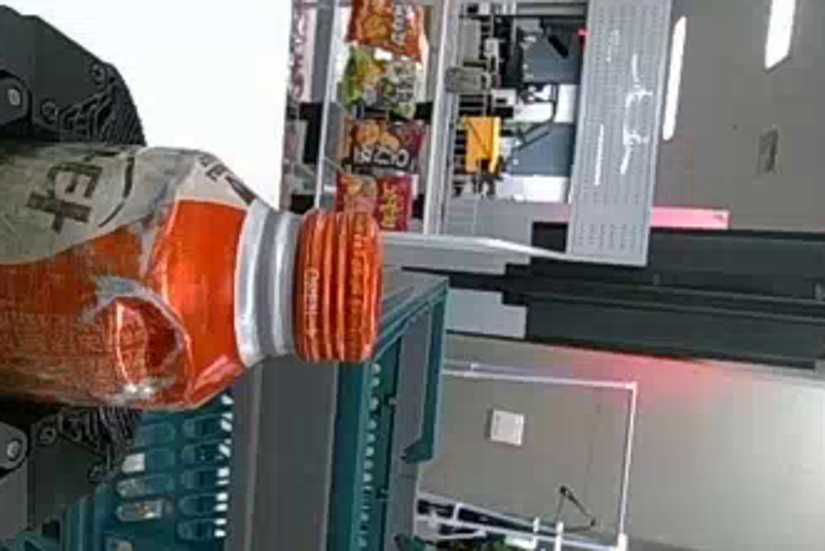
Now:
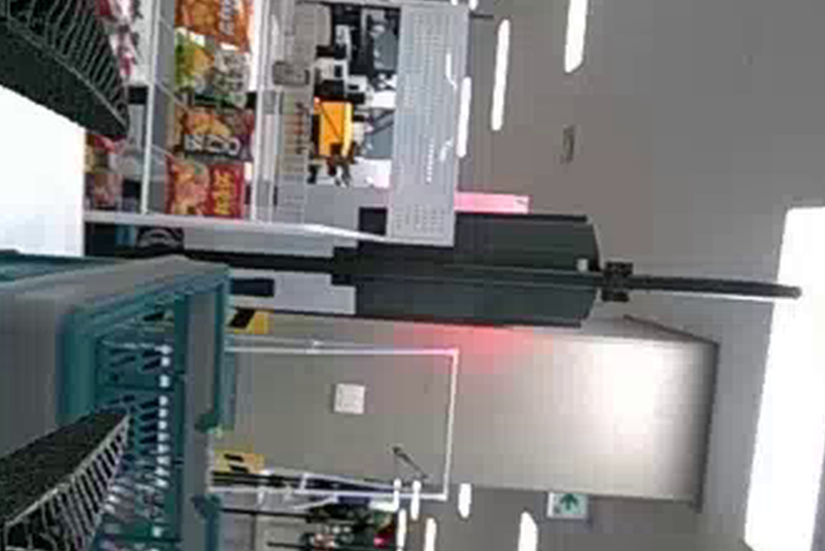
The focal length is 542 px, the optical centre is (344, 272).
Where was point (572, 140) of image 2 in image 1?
[772, 147]
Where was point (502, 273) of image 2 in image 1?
[711, 297]
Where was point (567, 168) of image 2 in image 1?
[765, 179]
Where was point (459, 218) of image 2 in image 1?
[654, 234]
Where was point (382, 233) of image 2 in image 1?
[562, 249]
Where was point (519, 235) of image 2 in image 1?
[736, 255]
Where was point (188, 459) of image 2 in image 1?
[393, 494]
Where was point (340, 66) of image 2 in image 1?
[487, 80]
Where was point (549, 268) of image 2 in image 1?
[778, 294]
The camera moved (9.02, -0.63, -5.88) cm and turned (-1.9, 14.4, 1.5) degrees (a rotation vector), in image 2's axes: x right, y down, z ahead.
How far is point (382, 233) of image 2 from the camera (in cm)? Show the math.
In image 1: (562, 249)
Lens distortion: small
Corrected for the turn = (562, 249) rotated by (1.9, -14.4, -1.5) degrees = (415, 229)
Shift in x = 415 - 382 = 33 px
Pixels from centre = 415 - 344 = 71 px
Depth = (focal length * move right - pixels from centre * move ahead) / shift = (542 * 9.02 - 71 * (-5.88)) / 33 = (4888.84 - (-417.48)) / 33 = 5306.32 / 33 = 160.8 cm
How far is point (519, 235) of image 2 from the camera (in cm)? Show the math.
In image 1: (736, 255)
Lens distortion: small
Corrected for the turn = (736, 255) rotated by (1.9, -14.4, -1.5) degrees = (557, 233)
Shift in x = 557 - 519 = 38 px
Pixels from centre = 557 - 344 = 213 px
Depth = (focal length * move right - pixels from centre * move ahead) / shift = (542 * 9.02 - 213 * (-5.88)) / 38 = (4888.84 - (-1252.44)) / 38 = 6141.28 / 38 = 161.6 cm
